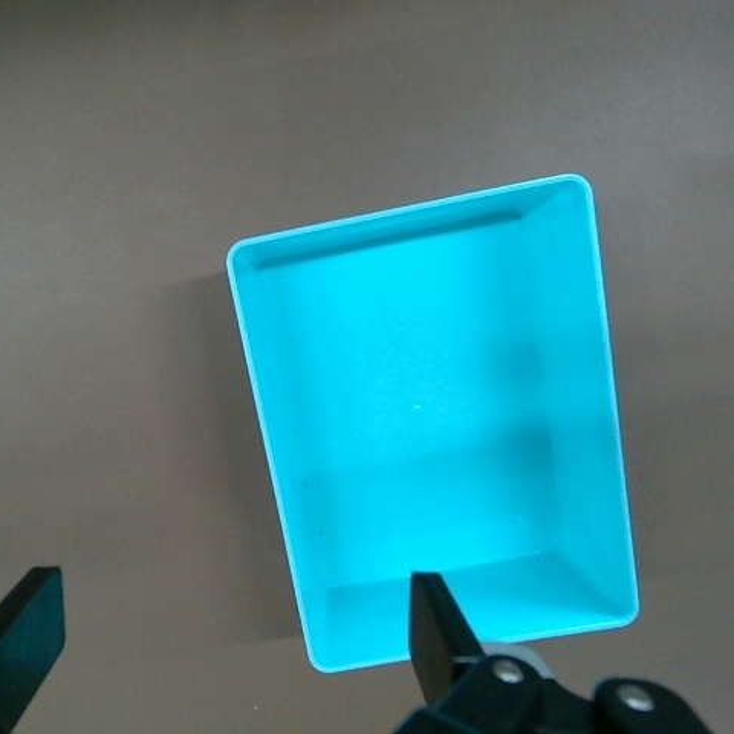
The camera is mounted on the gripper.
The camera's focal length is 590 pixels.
Measured left/right from the fingertips, the bin at pixel (430, 396) sits 14.1 centimetres right.
